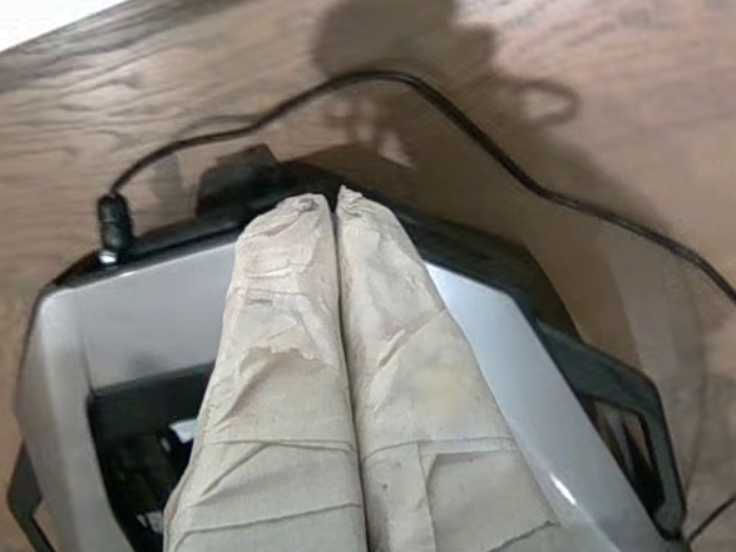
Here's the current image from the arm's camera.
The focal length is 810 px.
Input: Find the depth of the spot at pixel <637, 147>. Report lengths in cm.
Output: Approximately 76.0cm.
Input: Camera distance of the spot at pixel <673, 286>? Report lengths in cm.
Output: Approximately 81.8cm.
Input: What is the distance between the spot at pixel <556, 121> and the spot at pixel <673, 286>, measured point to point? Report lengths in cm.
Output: Approximately 20.2cm.
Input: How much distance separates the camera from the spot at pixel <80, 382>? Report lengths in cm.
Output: Approximately 63.7cm.
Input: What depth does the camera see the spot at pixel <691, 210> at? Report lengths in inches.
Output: Approximately 30.8in.
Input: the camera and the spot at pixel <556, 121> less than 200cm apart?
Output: Yep.
